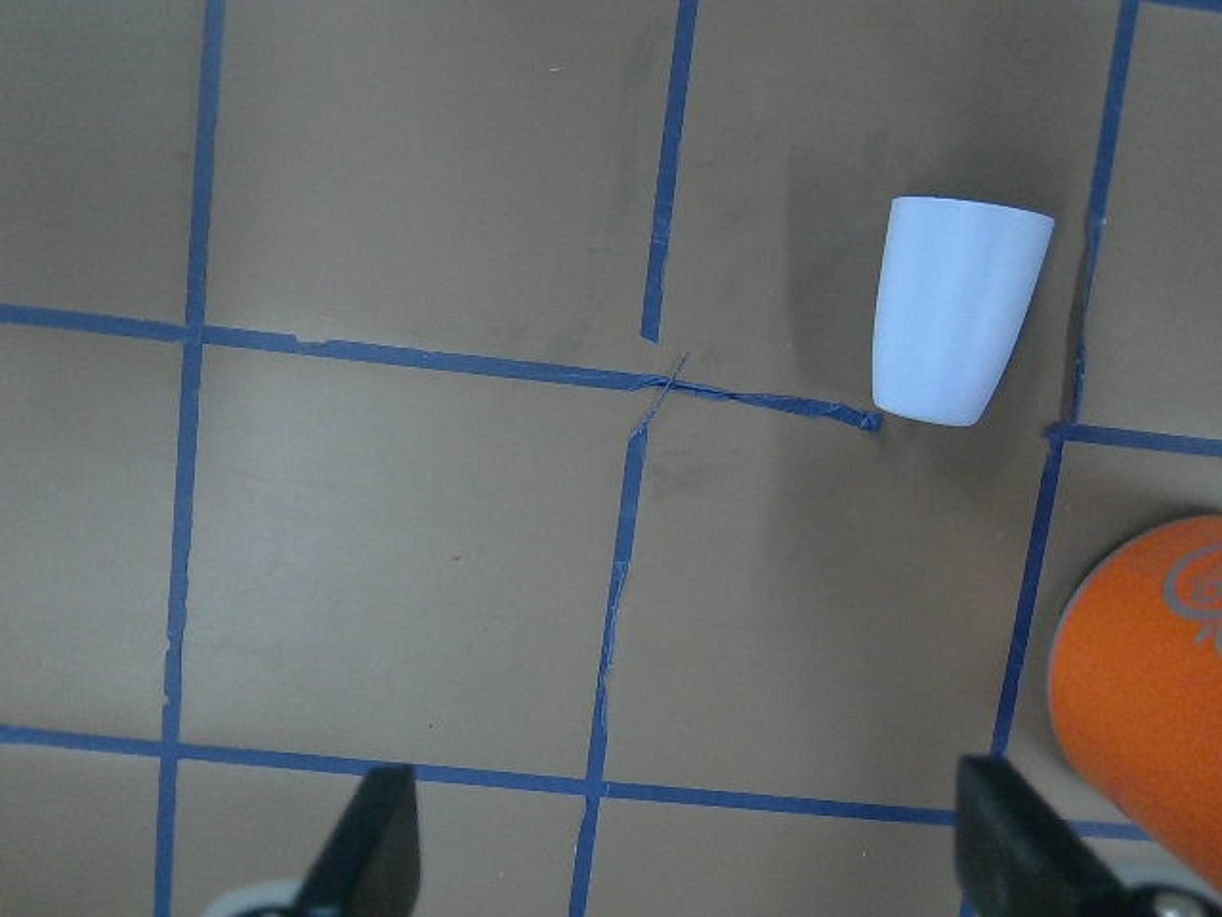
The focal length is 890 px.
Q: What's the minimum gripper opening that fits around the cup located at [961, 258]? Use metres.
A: I'd estimate 0.068 metres.
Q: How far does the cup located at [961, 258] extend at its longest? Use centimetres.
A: 10.7 centimetres, roughly.
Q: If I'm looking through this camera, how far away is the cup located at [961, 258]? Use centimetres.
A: The cup located at [961, 258] sits about 42.0 centimetres away.
